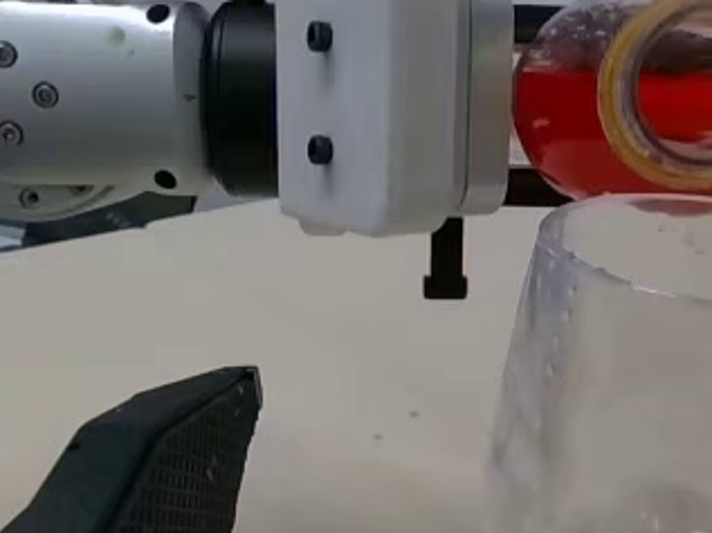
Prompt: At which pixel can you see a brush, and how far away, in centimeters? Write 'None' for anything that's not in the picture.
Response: None

